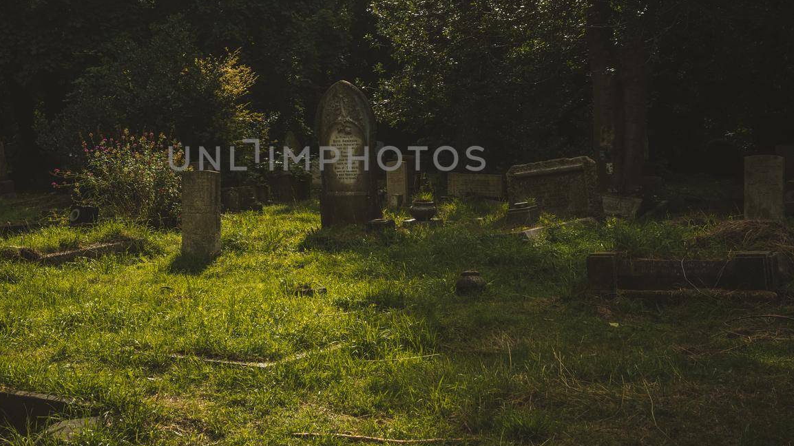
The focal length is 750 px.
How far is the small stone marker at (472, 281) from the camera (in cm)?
707.4
